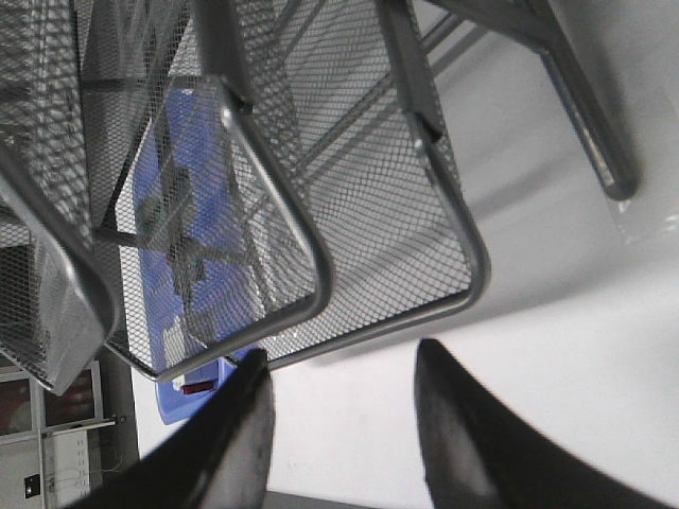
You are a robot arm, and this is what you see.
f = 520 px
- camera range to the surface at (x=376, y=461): 32.2 centimeters
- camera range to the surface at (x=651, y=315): 17.7 centimeters
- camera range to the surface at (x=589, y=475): 6.5 centimeters
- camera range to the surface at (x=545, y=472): 6.6 centimeters
